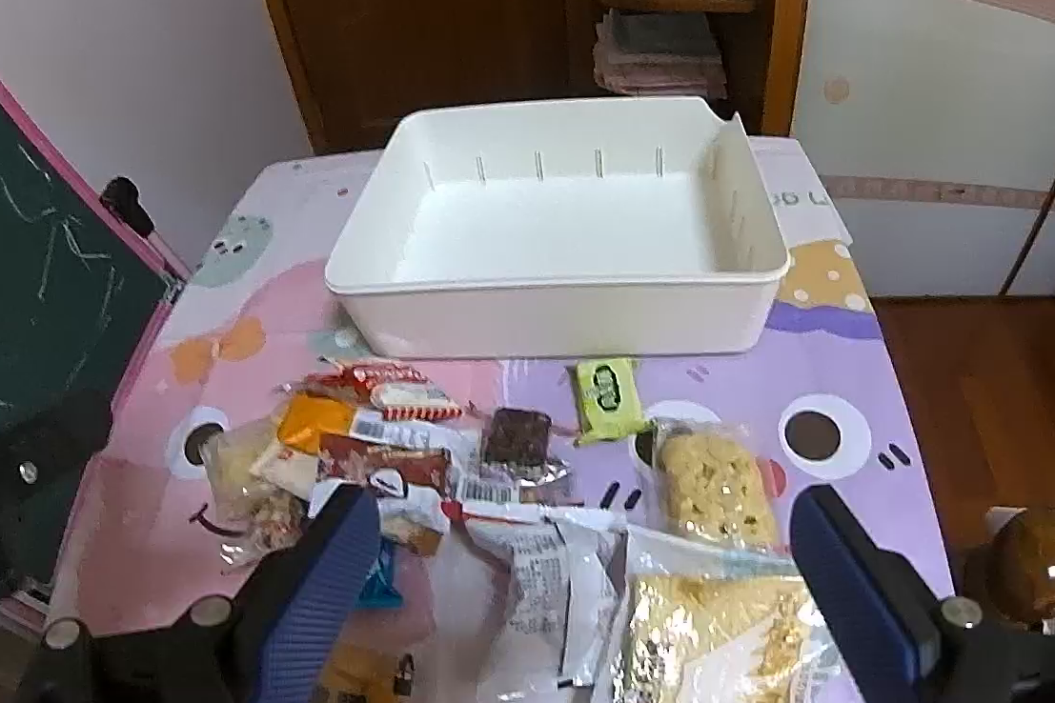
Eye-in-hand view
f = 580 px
<question>Is the yellow-green snack located up or down from the white plastic bin at pixel column 547, row 227, as seen in the picture? Answer in JSON.</question>
<answer>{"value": "down"}</answer>
<question>Does the yellow-green snack measure more than 0.022 m in width? Answer in JSON.</question>
<answer>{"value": true}</answer>
